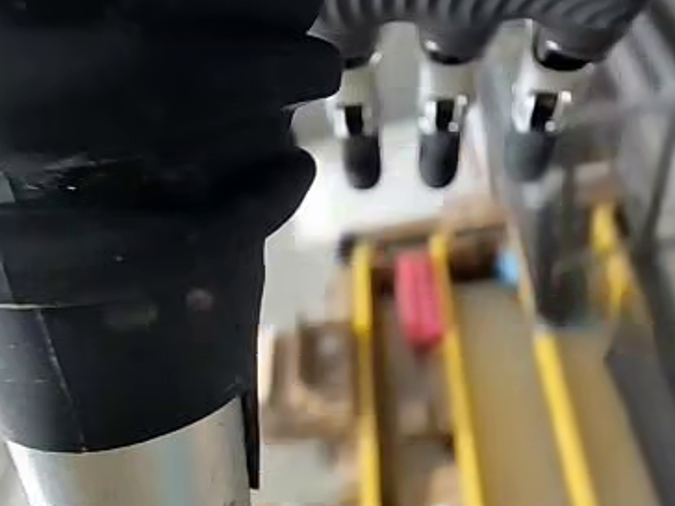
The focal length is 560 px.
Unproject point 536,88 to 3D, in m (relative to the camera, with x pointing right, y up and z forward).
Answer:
(0.048, 0.039, 0.131)

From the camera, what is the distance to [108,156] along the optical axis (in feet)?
0.163

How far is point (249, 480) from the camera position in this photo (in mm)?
84

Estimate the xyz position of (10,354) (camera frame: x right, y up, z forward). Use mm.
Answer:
(-32, -10, 56)

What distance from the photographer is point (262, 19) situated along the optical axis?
5.2 centimetres

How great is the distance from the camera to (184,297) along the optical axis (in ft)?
0.190

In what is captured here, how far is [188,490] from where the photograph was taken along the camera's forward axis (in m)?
0.067

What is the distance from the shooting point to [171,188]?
0.054 metres

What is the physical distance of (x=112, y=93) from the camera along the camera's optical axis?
46 millimetres

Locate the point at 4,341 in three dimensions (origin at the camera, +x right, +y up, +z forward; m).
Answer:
(-0.032, -0.009, 0.055)

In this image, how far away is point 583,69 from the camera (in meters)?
0.118

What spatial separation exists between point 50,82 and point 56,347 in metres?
0.026

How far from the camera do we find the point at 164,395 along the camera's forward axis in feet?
0.204
